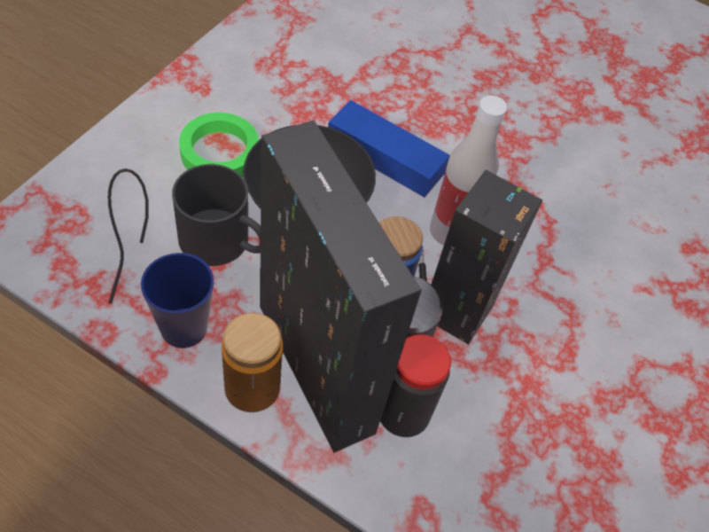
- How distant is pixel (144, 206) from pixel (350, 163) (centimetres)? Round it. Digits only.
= 28
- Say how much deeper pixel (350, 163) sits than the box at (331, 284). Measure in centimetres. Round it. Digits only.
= 40
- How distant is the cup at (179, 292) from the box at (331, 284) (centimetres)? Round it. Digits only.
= 31
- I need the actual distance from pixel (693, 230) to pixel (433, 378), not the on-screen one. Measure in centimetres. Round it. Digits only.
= 53
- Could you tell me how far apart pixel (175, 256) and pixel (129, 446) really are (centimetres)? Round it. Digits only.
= 92
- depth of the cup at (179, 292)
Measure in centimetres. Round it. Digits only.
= 95
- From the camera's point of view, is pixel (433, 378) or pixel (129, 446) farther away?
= pixel (129, 446)
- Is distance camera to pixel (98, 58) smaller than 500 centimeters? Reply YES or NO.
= YES
